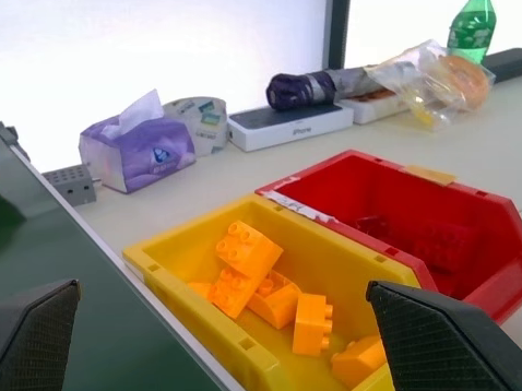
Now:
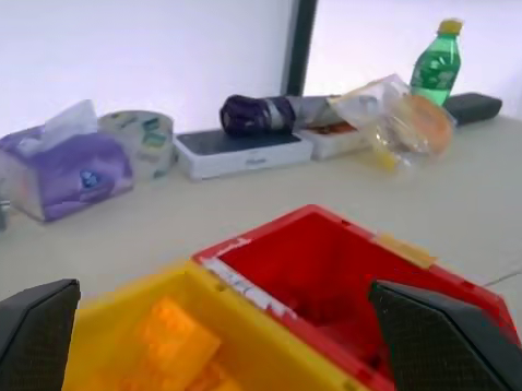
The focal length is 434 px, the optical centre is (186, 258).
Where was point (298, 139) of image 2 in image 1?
[340, 107]
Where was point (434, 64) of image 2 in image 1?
[469, 25]
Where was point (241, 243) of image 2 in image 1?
[293, 180]
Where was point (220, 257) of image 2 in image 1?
[276, 190]
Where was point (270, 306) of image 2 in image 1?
[317, 216]
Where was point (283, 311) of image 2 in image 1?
[328, 219]
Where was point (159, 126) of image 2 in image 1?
[214, 107]
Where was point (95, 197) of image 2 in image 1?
[166, 170]
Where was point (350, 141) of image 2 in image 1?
[388, 105]
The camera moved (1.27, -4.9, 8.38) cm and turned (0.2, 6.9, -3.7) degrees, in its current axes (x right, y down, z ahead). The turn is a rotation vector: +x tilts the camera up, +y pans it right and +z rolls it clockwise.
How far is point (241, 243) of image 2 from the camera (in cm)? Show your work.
In image 1: (293, 180)
Lens distortion: small
Without the rotation = (293, 180) rotated by (-0.2, -6.9, 3.7) degrees = (243, 189)
Parallax in y = 189 - 243 = -54 px
Pixels from centre = 189 - 258 = -69 px
Depth = (focal length × move down - pixels from centre × move ahead) / parallax = (434 × (-4.9) - (-69) × 8.38) / (-54) = (-2126.6 - (-578.22)) / (-54) = -1548.38 / (-54) = 28.7 cm
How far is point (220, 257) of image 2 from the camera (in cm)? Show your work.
In image 1: (276, 190)
Lens distortion: small
Without the rotation = (276, 190) rotated by (-0.2, -6.9, 3.7) degrees = (227, 197)
Parallax in y = 197 - 257 = -60 px
Pixels from centre = 197 - 258 = -61 px
Depth = (focal length × move down - pixels from centre × move ahead) / parallax = (434 × (-4.9) - (-61) × 8.38) / (-60) = (-2126.6 - (-511.18)) / (-60) = -1615.42 / (-60) = 26.9 cm
